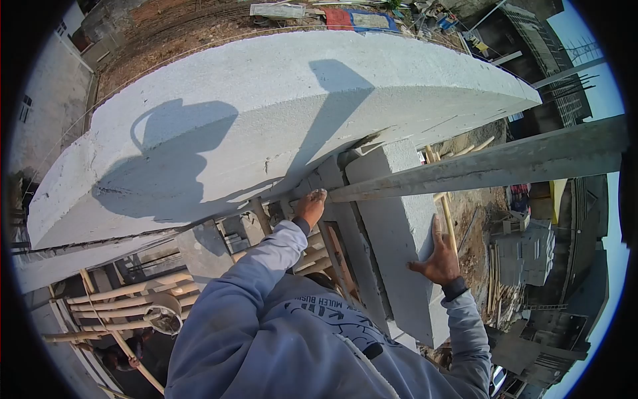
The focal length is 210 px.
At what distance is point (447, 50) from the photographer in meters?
0.25

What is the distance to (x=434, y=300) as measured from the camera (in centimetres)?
40.7

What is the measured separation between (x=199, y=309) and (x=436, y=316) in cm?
52.5

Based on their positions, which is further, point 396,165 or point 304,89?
point 396,165

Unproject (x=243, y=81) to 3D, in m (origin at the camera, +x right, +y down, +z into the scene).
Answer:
(-0.075, -0.113, 0.165)

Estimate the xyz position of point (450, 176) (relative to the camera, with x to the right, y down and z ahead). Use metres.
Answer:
(0.147, -0.026, 0.199)

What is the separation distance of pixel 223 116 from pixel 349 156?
1.574ft

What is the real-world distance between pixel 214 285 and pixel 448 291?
43.1cm

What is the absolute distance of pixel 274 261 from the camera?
358mm

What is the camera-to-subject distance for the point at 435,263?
0.36 meters

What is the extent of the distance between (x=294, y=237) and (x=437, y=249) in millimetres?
307

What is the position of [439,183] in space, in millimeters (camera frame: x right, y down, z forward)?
(144, -19, 220)

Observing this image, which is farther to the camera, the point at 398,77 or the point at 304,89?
the point at 398,77

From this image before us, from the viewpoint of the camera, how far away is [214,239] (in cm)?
101.2

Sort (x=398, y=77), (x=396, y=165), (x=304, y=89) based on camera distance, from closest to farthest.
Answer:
(x=304, y=89)
(x=398, y=77)
(x=396, y=165)

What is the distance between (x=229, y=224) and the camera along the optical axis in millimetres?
2455

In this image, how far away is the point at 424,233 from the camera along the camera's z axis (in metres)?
0.41

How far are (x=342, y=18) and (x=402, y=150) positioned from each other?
428.8 cm

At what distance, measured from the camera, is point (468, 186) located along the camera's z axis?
18.0cm

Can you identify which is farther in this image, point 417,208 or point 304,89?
point 417,208

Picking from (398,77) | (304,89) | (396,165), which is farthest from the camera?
(396,165)

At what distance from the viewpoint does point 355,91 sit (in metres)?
0.20

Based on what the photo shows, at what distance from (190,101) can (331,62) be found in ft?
0.50
